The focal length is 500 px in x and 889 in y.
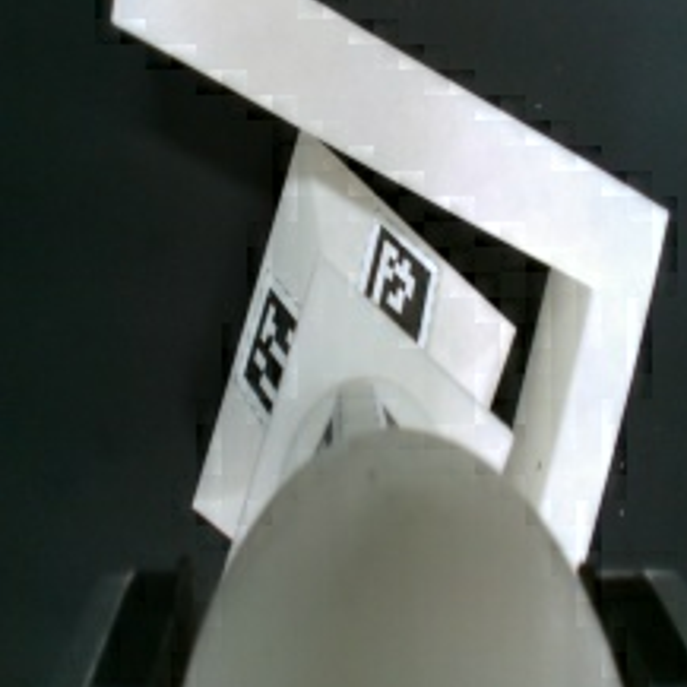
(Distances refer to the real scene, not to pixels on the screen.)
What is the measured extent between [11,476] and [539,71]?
0.213 metres

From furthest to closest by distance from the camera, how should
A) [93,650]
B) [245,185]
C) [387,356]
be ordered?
[245,185], [387,356], [93,650]

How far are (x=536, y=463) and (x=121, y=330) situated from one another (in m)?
0.152

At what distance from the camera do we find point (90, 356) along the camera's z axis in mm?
186

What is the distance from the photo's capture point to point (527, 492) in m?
0.179

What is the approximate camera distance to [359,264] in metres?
0.163

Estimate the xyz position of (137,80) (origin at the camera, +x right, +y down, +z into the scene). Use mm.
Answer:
(-70, -50, 173)

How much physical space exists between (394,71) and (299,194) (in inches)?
1.51

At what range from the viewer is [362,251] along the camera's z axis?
16.3 centimetres

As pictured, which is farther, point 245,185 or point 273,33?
point 245,185

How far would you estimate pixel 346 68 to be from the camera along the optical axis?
14.5 centimetres

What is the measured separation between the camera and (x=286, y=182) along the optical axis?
16.5cm

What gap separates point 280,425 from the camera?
0.432 ft

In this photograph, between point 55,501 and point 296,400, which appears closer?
point 296,400

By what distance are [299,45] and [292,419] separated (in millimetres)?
60

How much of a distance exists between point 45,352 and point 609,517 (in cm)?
22.2

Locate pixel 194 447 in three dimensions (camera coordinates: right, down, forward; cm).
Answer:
(-5.7, 2.2, 19.3)

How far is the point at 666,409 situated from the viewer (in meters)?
0.199

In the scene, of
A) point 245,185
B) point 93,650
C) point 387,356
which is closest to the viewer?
point 93,650

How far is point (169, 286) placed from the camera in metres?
0.183

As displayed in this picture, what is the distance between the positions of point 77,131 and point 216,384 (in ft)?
0.223

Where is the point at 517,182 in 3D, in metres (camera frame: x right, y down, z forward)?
(0.054, -0.028, 0.153)

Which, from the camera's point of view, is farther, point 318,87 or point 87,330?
point 87,330
